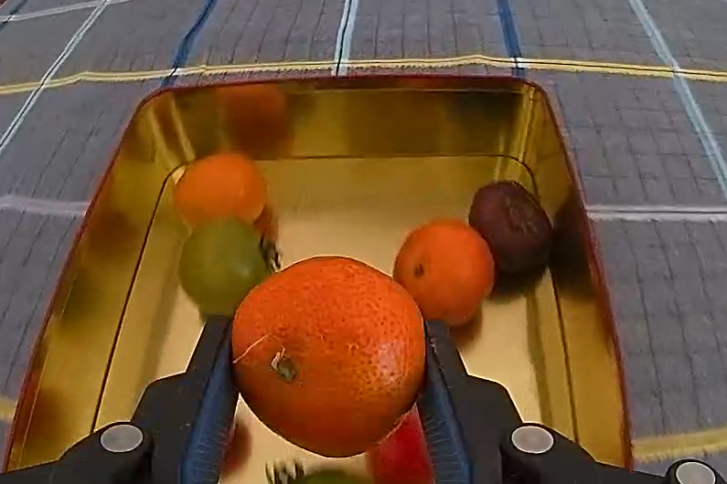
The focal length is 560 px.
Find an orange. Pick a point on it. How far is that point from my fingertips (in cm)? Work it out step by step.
Where the fingertips would meet: at (322, 330), depth ≈ 13.1 cm
Orange: at (328, 343), depth ≈ 9.3 cm
Forward = object depth - fingertip depth = 9.3 - 13.1 = -3.8 cm
Right of the fingertips ≈ 0.1 cm
Down from the fingertips ≈ -0.8 cm
Straight-line distance = √(forward² + right² + down²) = √((-3.8)² + 0.1² + (-0.8)²) = 3.9 cm
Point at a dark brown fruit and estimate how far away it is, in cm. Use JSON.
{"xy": [511, 220], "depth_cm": 20.1}
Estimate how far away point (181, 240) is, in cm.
24.4
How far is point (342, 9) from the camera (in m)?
0.36
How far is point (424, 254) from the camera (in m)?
0.19
